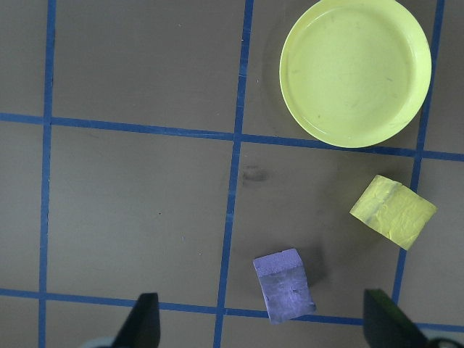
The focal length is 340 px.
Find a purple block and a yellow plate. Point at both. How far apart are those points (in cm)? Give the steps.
Purple block: pixel (280, 273), depth ≈ 39.2 cm
Yellow plate: pixel (355, 72), depth ≈ 41.7 cm
Offset across the image ≈ 26.2 cm
Depth offset = 41.7 − 39.2 = 2.5 cm
Distance = √(offset across the image² + depth offset²) = √(26.2² + 2.5²) = 26.3 cm
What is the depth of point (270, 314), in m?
0.396
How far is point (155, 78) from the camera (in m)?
0.419
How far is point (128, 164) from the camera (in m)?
0.432
